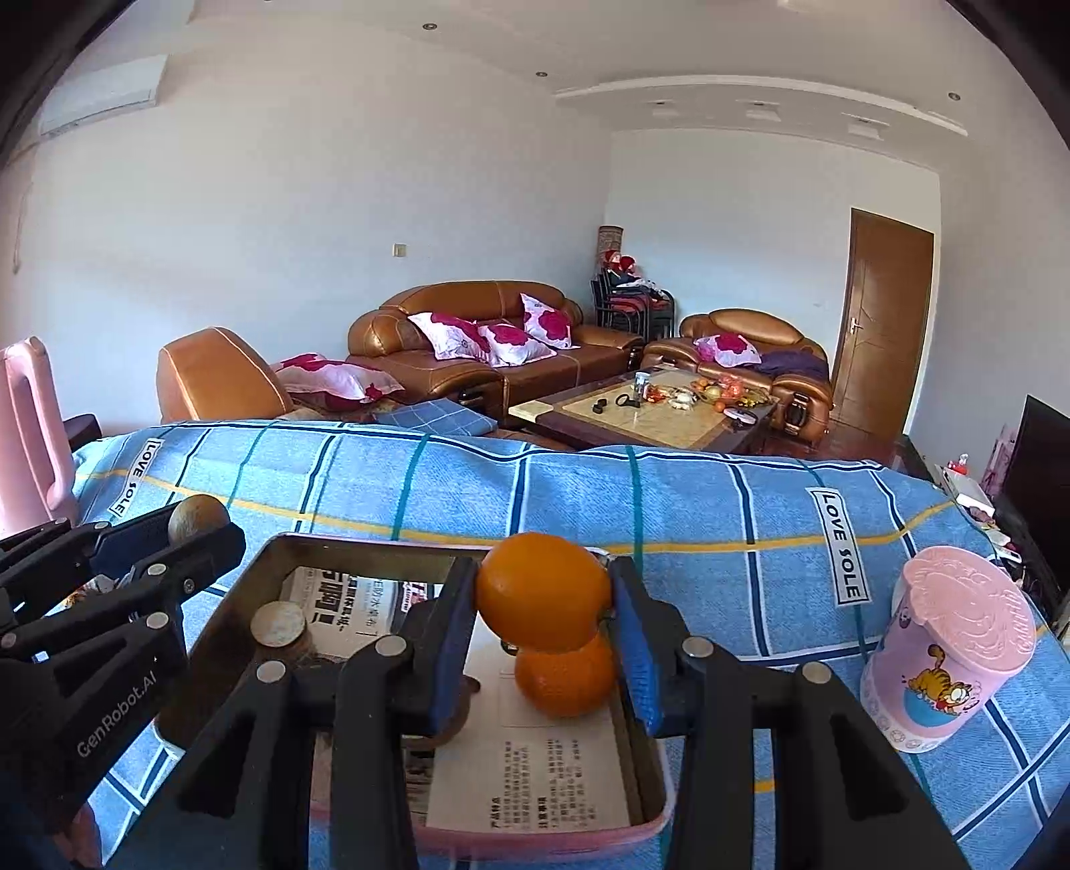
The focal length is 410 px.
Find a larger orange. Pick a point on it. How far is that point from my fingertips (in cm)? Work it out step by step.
Where the fingertips would meet: at (542, 574), depth ≈ 12.9 cm
Larger orange: at (540, 587), depth ≈ 10.5 cm
Forward = object depth − fingertip depth = 10.5 − 12.9 = -2.4 cm
Right of the fingertips ≈ -0.1 cm
Down from the fingertips ≈ -0.3 cm
Total distance = √(forward² + right² + down²) = √((-2.4)² + (-0.1)² + (-0.3)²) = 2.4 cm
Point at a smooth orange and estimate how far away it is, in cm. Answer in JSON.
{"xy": [562, 684], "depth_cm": 15.7}
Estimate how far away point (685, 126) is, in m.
3.030
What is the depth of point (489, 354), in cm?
229.6
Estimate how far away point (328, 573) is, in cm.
22.6
